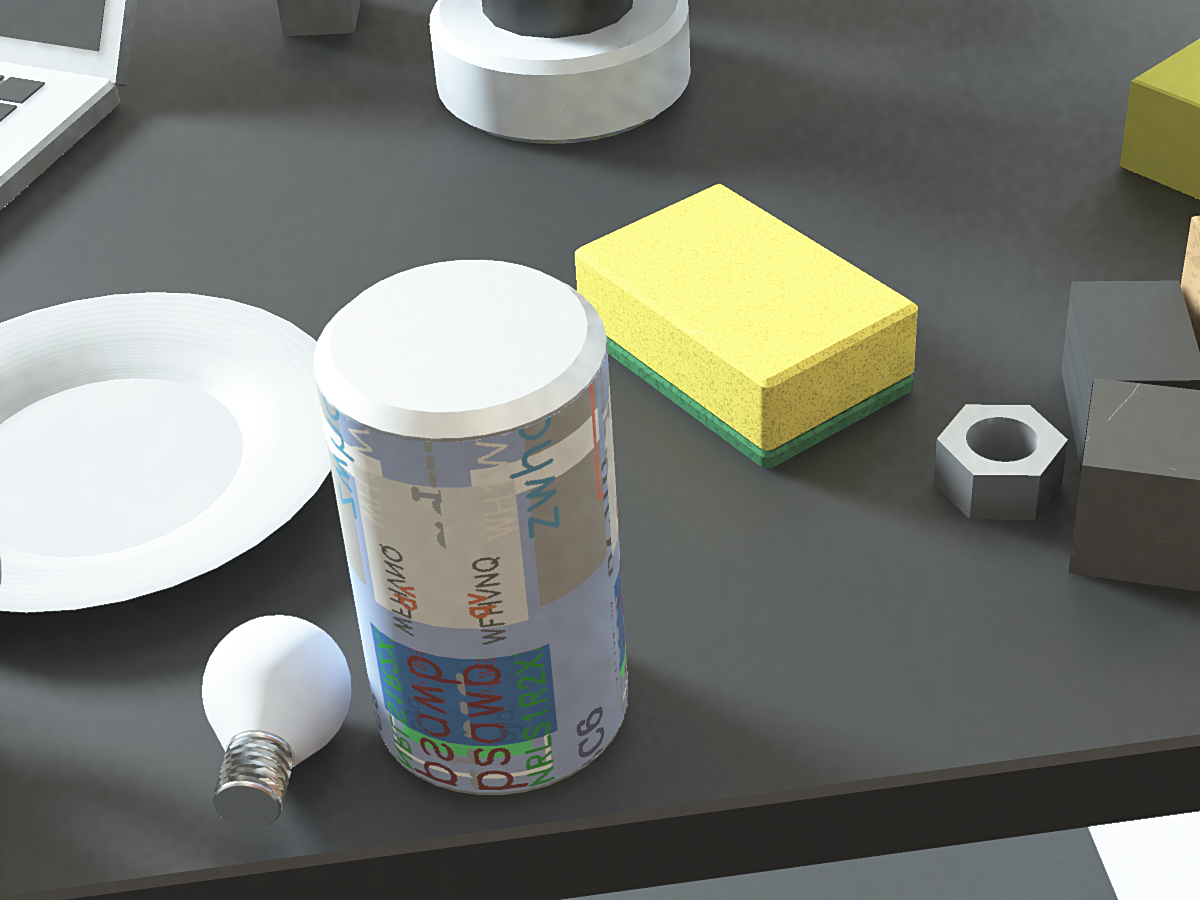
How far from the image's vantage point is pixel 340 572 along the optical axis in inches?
22.38

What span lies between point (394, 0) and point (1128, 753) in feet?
1.60

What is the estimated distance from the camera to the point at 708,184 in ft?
2.36

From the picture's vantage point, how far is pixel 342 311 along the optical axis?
0.46m

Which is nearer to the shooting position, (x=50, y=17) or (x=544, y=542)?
(x=544, y=542)

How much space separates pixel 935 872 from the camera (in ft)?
4.62

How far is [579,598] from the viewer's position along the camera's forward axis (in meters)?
0.47

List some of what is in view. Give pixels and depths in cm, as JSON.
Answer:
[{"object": "nut", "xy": [1000, 462], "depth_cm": 56.5}, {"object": "can", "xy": [480, 520], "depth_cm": 43.9}]

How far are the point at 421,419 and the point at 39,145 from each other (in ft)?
1.24

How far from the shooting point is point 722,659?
53.4 centimetres

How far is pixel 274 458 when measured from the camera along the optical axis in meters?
0.59

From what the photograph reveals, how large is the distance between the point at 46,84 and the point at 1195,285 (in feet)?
1.46

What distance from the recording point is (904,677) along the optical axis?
0.53 metres

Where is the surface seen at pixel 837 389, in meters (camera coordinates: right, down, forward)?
(0.071, -0.018, 0.594)

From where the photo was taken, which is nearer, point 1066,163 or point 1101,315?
point 1101,315

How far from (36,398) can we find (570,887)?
248 mm

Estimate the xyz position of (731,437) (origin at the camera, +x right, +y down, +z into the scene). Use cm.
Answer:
(4.0, -0.4, 60.0)

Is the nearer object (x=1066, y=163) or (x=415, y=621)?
(x=415, y=621)
